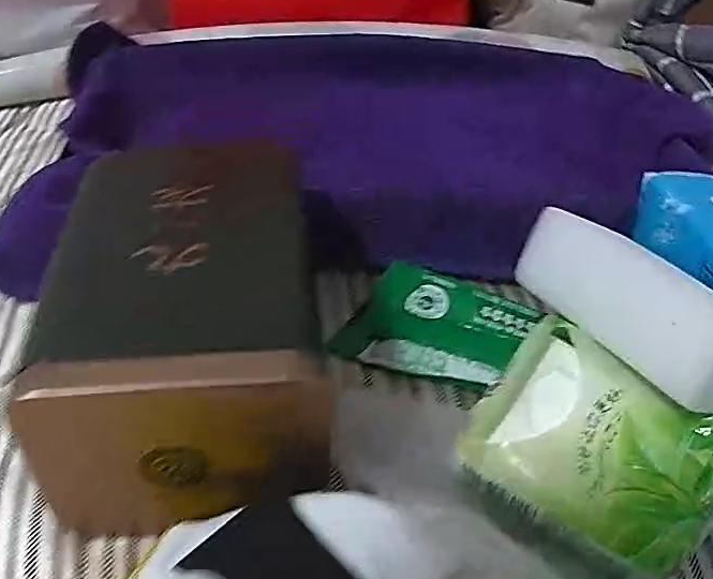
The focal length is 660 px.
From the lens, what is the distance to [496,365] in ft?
0.756

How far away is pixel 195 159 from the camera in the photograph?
224 mm

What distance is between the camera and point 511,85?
1.438 feet

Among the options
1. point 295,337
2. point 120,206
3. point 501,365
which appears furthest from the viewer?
point 501,365

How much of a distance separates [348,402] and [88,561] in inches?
4.01

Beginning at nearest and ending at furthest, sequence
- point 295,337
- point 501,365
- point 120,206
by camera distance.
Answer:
point 295,337
point 120,206
point 501,365

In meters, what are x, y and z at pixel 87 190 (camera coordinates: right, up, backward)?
(-0.090, 0.037, -0.210)

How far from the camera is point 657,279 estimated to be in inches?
7.24

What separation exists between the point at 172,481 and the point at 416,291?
13.4cm

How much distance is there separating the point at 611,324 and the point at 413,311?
0.295 ft

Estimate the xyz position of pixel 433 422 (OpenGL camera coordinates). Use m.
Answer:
(0.026, -0.045, -0.220)

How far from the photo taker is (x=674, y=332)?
0.170m

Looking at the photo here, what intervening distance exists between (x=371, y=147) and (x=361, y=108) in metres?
0.051

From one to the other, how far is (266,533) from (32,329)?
0.083 metres

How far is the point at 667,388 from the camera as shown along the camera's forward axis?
0.554 ft

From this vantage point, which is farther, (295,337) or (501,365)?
(501,365)

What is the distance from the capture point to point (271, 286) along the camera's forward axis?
6.71 inches

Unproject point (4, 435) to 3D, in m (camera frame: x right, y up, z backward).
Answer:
(-0.124, -0.046, -0.205)

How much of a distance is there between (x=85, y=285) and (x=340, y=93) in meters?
0.282

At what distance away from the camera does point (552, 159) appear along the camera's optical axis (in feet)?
1.208

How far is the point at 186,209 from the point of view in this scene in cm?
19.7

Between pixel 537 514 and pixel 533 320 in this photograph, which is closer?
pixel 537 514

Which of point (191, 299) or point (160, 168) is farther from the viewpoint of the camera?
point (160, 168)
